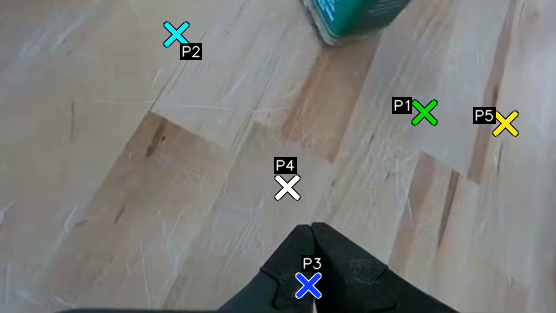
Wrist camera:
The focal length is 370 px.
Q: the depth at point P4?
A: The depth is 16.9 centimeters.
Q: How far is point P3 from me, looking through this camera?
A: I'd estimate 6.6 centimeters.
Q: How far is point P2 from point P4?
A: Roughly 8.9 centimeters in a straight line.
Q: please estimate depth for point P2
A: 17.3 centimeters.
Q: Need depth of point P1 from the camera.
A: Looks like 21.1 centimeters.
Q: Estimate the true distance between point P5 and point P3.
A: Approximately 21.9 centimeters.
